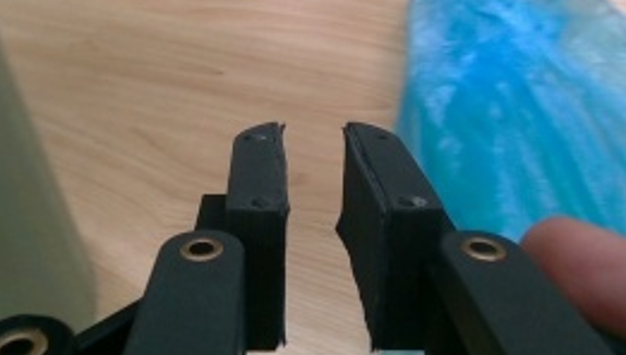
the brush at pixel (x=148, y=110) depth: not in view
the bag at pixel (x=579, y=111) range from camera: 0.256 m
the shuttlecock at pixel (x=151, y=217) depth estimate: not visible
